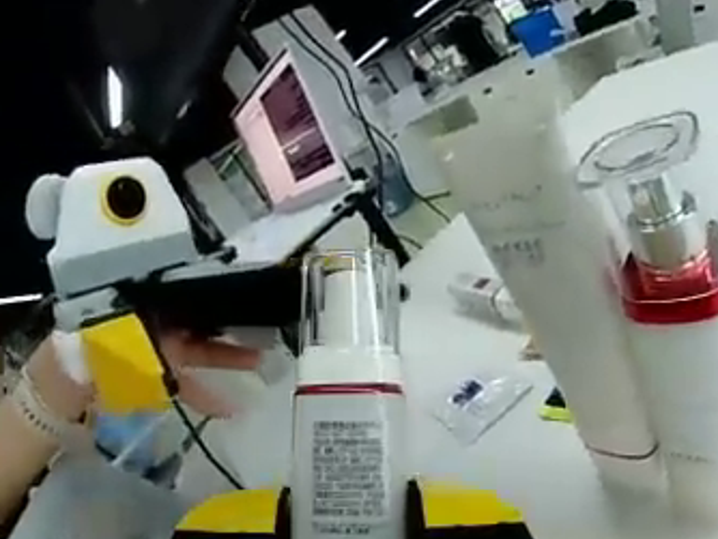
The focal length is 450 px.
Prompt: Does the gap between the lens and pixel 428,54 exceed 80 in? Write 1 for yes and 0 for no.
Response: 1

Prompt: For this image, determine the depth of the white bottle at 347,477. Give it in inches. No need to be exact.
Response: 4 in

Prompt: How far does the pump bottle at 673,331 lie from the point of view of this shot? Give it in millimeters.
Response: 106 mm

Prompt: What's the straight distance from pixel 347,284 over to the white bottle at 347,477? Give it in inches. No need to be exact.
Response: 2 in

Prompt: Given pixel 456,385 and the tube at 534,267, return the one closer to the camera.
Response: the tube at 534,267

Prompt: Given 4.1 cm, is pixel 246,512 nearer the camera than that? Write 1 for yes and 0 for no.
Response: 0

